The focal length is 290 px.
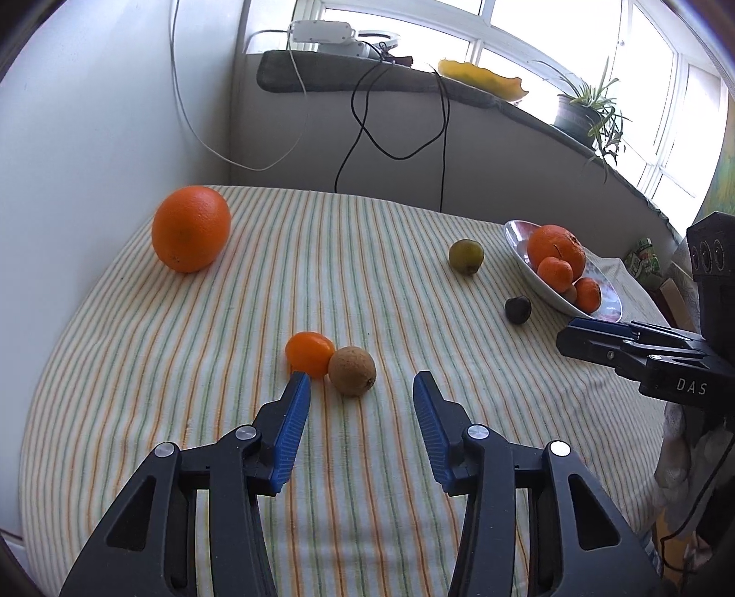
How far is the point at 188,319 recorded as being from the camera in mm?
160

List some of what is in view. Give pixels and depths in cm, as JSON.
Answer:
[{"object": "kiwi", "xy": [351, 370], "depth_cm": 13.6}, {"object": "small orange fruit", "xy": [310, 353], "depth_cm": 14.5}]

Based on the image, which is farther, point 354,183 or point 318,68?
point 354,183

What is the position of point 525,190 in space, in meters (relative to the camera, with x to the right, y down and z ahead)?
(0.351, -0.242, 0.529)

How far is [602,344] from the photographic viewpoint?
4.68 inches

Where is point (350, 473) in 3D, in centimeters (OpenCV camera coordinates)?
(-0.8, 8.2, 11.5)

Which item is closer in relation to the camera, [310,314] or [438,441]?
[438,441]

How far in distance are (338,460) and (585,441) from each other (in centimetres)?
17.3

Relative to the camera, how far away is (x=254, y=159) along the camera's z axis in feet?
1.47

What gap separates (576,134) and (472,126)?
12.52 inches

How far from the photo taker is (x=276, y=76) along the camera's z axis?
347 mm

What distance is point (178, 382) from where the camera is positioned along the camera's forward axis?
126mm

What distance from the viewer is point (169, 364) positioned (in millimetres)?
132

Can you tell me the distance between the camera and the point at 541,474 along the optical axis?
0.06 m

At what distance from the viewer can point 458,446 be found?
0.238 feet

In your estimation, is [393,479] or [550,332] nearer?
[393,479]

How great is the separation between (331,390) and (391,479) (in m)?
0.06

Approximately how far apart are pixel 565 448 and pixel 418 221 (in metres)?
0.28
